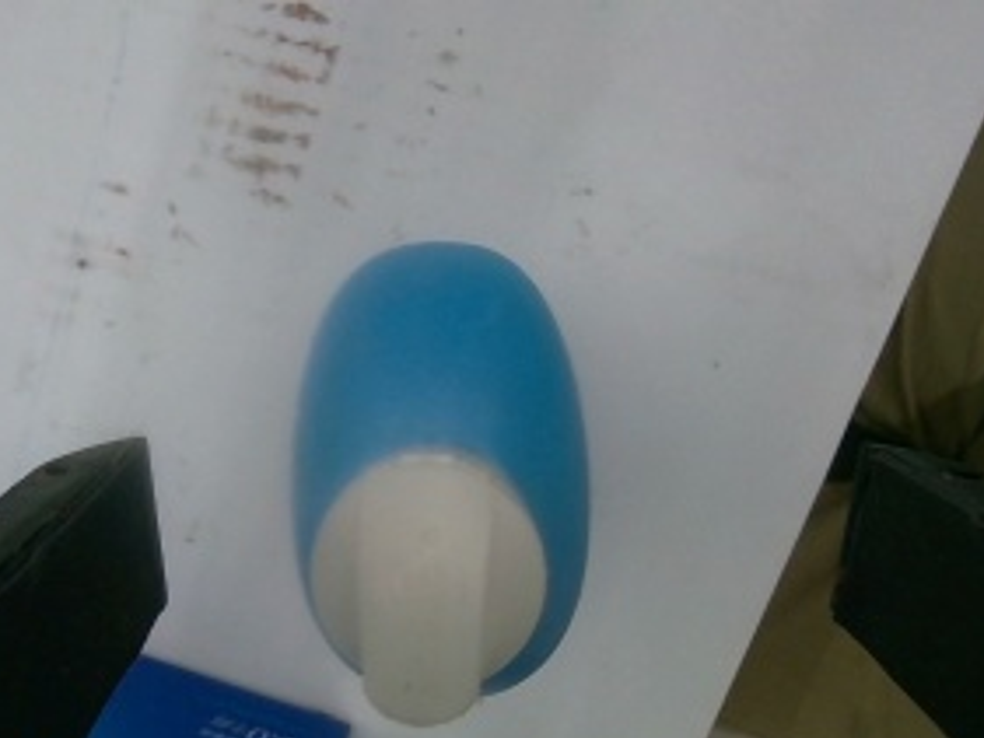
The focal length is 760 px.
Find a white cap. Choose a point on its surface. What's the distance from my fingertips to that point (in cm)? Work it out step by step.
Where the fingertips would meet: at (485, 471), depth ≈ 11.4 cm
White cap: at (428, 561), depth ≈ 9.7 cm
Ahead = object depth − fingertip depth = 9.7 − 11.4 = -1.7 cm
Right of the fingertips ≈ -0.9 cm
Down from the fingertips ≈ 1.0 cm
Total distance = √(ahead² + right² + down²) = √((-1.7)² + (-0.9)² + 1.0²) = 2.2 cm
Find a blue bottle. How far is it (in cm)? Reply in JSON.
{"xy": [442, 480], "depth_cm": 10.2}
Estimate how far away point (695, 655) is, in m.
0.298
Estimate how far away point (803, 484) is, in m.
0.286
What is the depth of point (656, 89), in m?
0.269
